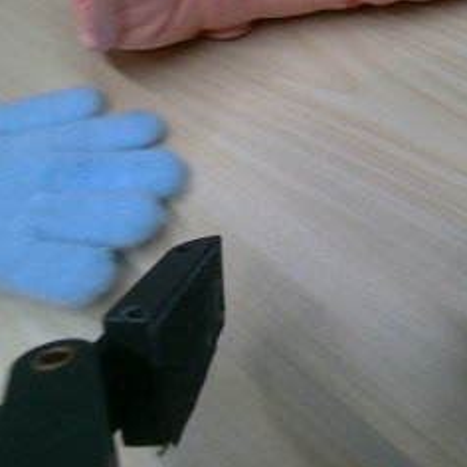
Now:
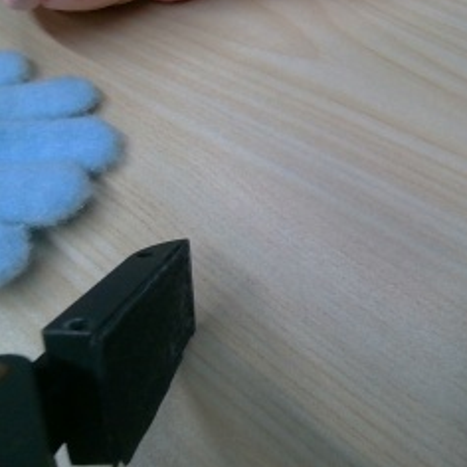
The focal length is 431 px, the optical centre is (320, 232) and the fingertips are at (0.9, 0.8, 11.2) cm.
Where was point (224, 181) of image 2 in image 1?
[278, 208]
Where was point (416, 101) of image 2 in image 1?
[450, 134]
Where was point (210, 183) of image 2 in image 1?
[265, 209]
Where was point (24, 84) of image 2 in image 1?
[99, 117]
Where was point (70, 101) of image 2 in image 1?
[141, 134]
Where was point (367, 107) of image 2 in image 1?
[405, 140]
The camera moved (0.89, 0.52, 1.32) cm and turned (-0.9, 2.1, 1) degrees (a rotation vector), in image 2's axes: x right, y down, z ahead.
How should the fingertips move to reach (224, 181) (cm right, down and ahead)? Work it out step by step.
Same point in image 1: (278, 208)
Lens distortion: small
Corrected for the turn = (278, 208) rotated by (0.9, -2.1, -1) degrees = (261, 202)
Disparity in x = 261 - 224 = 37 px
Pixels from centre = 261 - 320 = -59 px
Depth = (focal length * move right - pixels from centre * move ahead) / disparity = (431 * 0.89 - (-59) * 1.32) / 37 = (383.59 - (-77.88)) / 37 = 461.47 / 37 = 12.5 cm
Right of the camera = (x - centre x) * depth / focal length = (224 - 320) * 12.5 / 431 = -2.8 cm
Down from the camera = (y - centre y) * depth / focal length = (181 - 232) * 12.5 / 431 = -1.5 cm
From the fingertips = (right, down, depth) - fingertips = (-2.8, -1.5, 12.5) - (0.9, 0.8, 11.2) = (-3.7, -2.3, 1.3) cm
Would closing now pinch that exact spot? no
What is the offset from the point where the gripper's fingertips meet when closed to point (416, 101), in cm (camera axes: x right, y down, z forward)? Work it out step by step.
Same point in image 1: (450, 134)
Lens distortion: small
Corrected for the turn = (450, 134) rotated by (0.9, -2.1, -1) degrees = (432, 126)
Disparity in y = 126 - 101 = 25 px
Pixels from centre = 126 - 232 = -106 px
Depth = (focal length * move down - pixels from centre * move ahead) / disparity = (431 * 0.52 - (-106) * 1.32) / 25 = (224.12 - (-139.92)) / 25 = 364.04 / 25 = 14.6 cm
Right of the camera = (x - centre x) * depth / focal length = (416 - 320) * 14.6 / 431 = 3.3 cm
Down from the camera = (y - centre y) * depth / focal length = (101 - 232) * 14.6 / 431 = -4.4 cm
From the fingertips = (right, down, depth) - fingertips = (3.3, -4.4, 14.6) - (0.9, 0.8, 11.2) = (2.4, -5.2, 3.4) cm
Would closing now pinch that exact spot? no
